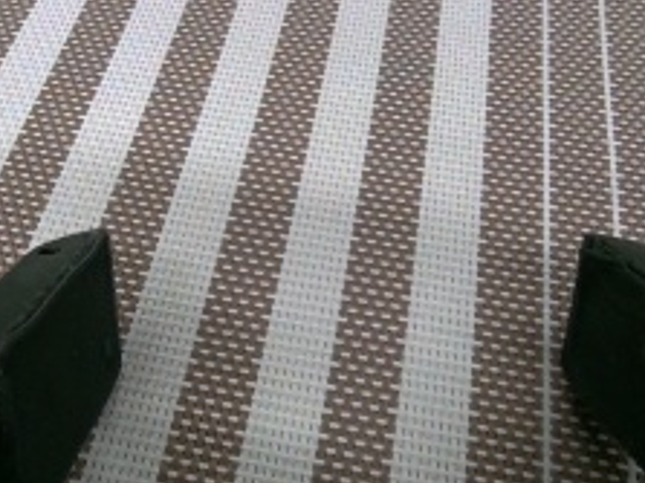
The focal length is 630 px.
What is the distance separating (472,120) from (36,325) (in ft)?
0.31

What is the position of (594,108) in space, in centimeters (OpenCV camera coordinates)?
(5.6, -2.7, 13.3)

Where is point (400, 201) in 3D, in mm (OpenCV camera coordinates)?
(14, -8, 119)

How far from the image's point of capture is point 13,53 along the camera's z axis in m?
0.13

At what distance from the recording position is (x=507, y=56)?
13.9cm

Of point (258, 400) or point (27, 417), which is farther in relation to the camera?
point (258, 400)

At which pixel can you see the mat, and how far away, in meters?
(360, 120), 0.128 meters

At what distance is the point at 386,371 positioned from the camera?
0.10m

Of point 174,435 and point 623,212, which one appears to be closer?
point 174,435

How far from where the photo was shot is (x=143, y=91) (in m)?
0.13

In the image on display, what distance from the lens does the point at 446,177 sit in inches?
4.81

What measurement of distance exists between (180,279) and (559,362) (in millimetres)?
65

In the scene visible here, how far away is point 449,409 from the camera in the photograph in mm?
100

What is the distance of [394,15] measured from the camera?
0.14m

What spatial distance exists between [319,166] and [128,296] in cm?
4.3

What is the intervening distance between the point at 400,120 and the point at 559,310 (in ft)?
0.16

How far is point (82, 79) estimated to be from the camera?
0.426 ft

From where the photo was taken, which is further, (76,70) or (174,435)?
(76,70)
